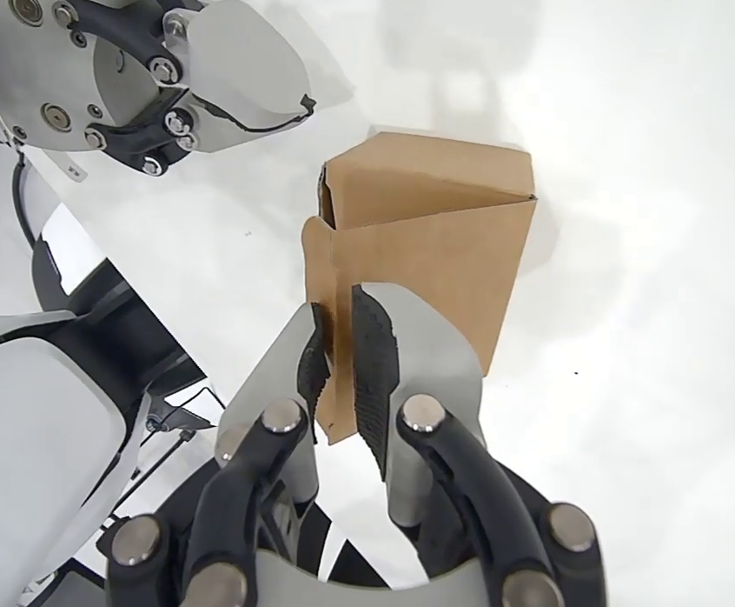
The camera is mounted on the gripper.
I'm wondering how far point x=629, y=557 is from point x=628, y=200. Report lengths in mm. Leave out the unit.
300

Along the viewing direction, how far away is point x=239, y=83 (mm)? Leave out the unit.
140

what is distance of point x=419, y=385 to the camera
Report lengths in mm. Leave out the unit.
88

Say how far point x=197, y=225 is from point x=239, y=83. Report lengths in mm. Leave out the unit.
173

What's the camera depth reading for point x=344, y=497 (mm)? Leave out the unit.
399

